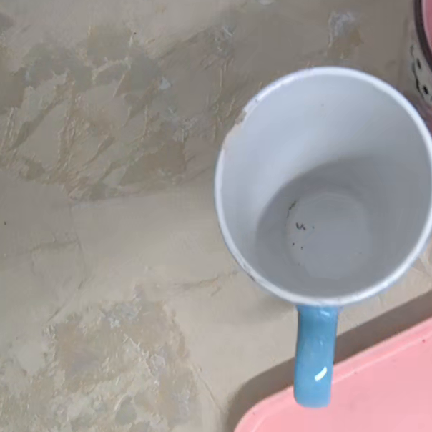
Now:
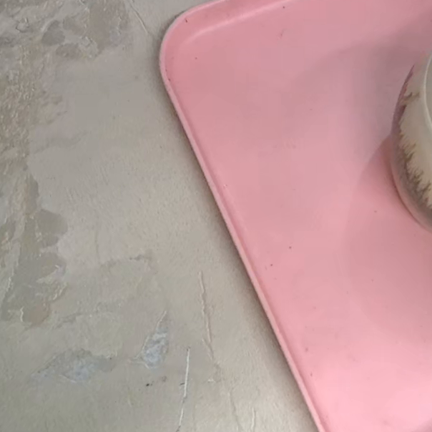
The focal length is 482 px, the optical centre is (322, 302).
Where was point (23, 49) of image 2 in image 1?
[100, 430]
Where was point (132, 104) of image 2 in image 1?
out of view
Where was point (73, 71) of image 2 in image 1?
out of view
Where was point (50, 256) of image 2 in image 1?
out of view
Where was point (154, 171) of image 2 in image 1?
out of view
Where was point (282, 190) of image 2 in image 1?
out of view
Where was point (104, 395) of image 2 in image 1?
out of view
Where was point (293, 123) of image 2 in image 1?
out of view
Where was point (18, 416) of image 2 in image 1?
out of view
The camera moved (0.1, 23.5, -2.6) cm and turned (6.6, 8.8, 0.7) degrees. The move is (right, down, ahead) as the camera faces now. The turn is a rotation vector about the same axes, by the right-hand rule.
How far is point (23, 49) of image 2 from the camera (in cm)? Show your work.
In image 1: (100, 430)
Lens distortion: small, but non-square pixels can throw off triangulation
Depth: about 27.1 cm
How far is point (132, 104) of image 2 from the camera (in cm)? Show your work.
In image 1: out of view, so can't triangulate
Depth: about 27.3 cm
